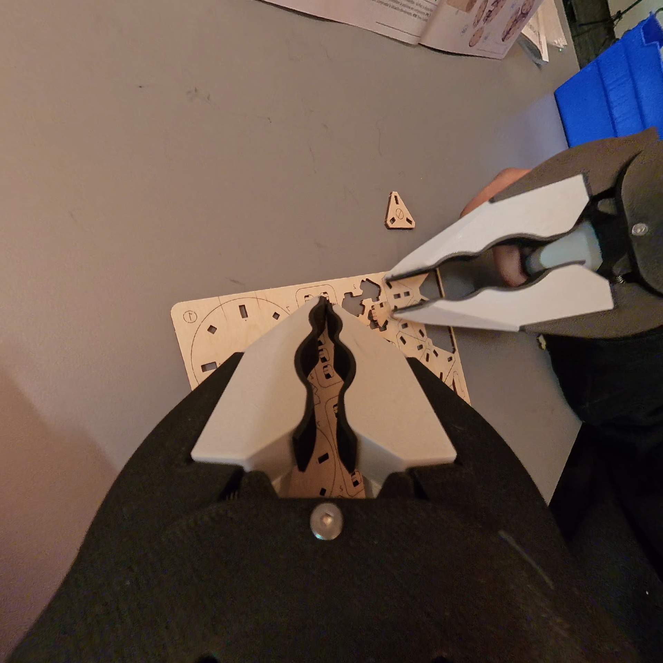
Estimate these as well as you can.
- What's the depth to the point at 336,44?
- The point at 336,44 is at a depth of 185 mm.
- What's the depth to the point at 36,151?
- The point at 36,151 is at a depth of 98 mm.
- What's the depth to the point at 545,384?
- The point at 545,384 is at a depth of 304 mm.
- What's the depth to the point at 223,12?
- The point at 223,12 is at a depth of 143 mm.
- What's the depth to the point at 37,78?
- The point at 37,78 is at a depth of 100 mm.
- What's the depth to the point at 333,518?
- The point at 333,518 is at a depth of 52 mm.
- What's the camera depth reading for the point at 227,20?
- The depth of the point at 227,20 is 144 mm.
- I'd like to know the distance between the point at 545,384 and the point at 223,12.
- The estimated distance from the point at 223,12 to the point at 545,384 is 398 mm.
